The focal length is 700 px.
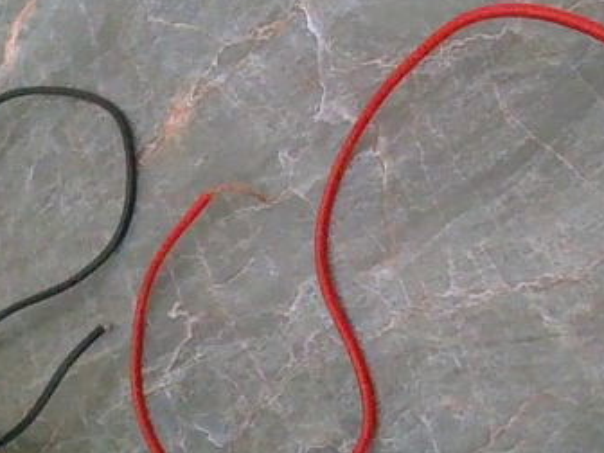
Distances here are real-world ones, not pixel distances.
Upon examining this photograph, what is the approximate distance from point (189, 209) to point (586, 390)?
0.463 feet

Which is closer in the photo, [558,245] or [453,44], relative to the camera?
[558,245]

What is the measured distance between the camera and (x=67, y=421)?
0.267 metres

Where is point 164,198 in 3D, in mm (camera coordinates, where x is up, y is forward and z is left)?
(10, 254, 47)

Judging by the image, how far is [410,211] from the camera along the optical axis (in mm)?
196

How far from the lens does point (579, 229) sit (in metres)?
0.167

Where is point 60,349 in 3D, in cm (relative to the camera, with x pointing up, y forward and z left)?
(-4.7, 27.5, 9.0)

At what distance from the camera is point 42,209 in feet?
0.961

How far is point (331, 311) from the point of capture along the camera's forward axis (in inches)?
8.05

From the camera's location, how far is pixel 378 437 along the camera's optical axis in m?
0.191

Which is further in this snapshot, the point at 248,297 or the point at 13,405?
the point at 13,405

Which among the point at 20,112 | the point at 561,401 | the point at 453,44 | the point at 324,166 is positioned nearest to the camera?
the point at 561,401

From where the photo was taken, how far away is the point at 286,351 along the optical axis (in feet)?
0.701

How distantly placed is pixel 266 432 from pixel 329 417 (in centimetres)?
2.3

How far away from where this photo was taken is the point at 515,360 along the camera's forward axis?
17.2 cm

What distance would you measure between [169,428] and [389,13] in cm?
15.0

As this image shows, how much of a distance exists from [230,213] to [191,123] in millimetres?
39
